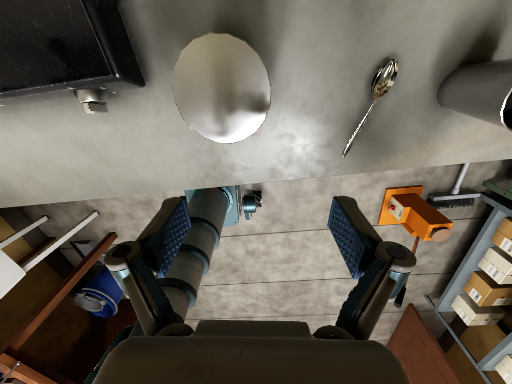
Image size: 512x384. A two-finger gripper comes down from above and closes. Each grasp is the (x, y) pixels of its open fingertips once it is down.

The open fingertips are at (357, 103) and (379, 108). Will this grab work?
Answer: Yes

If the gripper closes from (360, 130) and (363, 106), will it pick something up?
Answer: No

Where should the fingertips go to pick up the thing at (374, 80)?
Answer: [[359, 103], [376, 109]]

